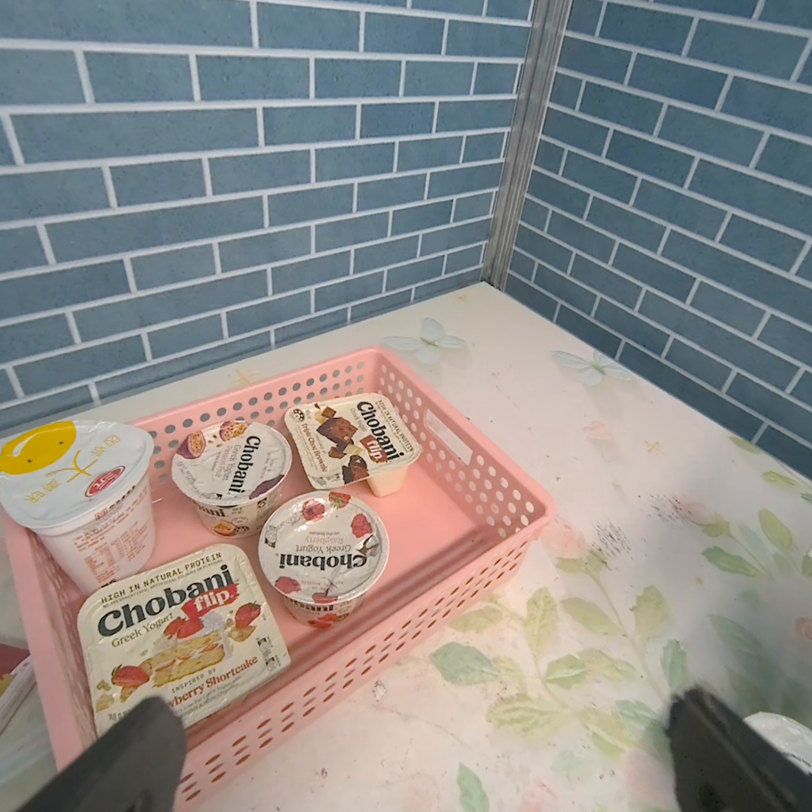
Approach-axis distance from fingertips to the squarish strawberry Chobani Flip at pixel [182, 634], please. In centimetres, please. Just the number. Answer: 17.1
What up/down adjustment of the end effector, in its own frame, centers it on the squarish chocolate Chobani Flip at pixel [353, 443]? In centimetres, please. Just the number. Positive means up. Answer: -15.0
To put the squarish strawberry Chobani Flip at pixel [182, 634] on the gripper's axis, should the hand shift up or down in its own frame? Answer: down
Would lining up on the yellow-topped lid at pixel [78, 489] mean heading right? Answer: no
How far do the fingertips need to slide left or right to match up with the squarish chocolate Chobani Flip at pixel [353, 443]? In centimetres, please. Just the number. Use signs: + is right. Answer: -6.3
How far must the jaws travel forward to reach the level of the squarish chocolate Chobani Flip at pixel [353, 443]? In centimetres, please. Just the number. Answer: 34.2
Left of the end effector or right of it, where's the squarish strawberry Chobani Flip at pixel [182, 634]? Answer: left
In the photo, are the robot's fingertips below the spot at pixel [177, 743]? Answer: no
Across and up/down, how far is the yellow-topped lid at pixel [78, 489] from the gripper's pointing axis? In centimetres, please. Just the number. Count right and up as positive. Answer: (-22.4, -10.6)
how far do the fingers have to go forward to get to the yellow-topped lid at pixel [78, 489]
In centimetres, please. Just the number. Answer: 21.4
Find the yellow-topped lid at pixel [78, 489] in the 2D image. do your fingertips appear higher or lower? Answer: lower
